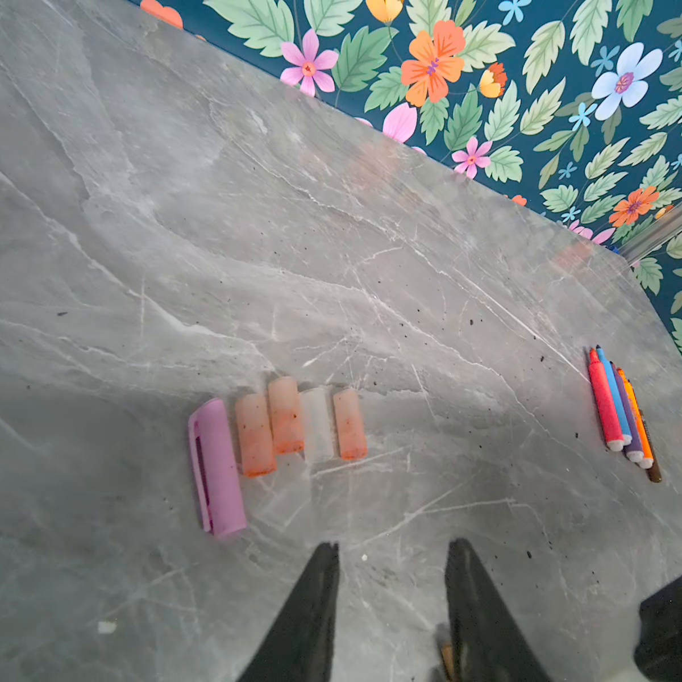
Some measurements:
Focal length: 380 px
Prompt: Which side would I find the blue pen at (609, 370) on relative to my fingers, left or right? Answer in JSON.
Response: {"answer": "right"}

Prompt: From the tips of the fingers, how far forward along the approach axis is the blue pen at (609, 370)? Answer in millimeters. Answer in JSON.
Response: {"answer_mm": 318}

